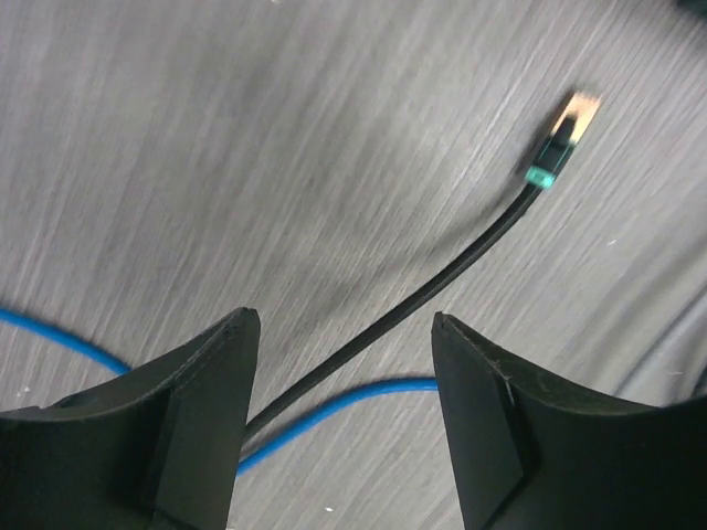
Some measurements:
(1) When you look at this picture and think about how far things are from the camera, which would you say is nearer, the spot at pixel <487, 496> or the plug at <561, 141>?
Solution: spot at pixel <487, 496>
(2) When you look at this picture and think about how far things are from the camera, which would you say is nearer, the spot at pixel <664, 83> or the spot at pixel <296, 380>?
Solution: spot at pixel <664, 83>
(3) When you look at this picture and think about how far things are from the camera, which would you say is nearer, the spot at pixel <232, 22> or the spot at pixel <66, 211>?
Solution: spot at pixel <232, 22>
(4) When you look at this picture and think about how far things are from the camera, which would you say is nearer, the spot at pixel <336, 293> or the spot at pixel <468, 109>?
Solution: spot at pixel <468, 109>
(5) Report the point-to-point distance between the spot at pixel <664, 83> and the plug at <561, 141>. Measure in inches. Just the number.
Solution: 2.0
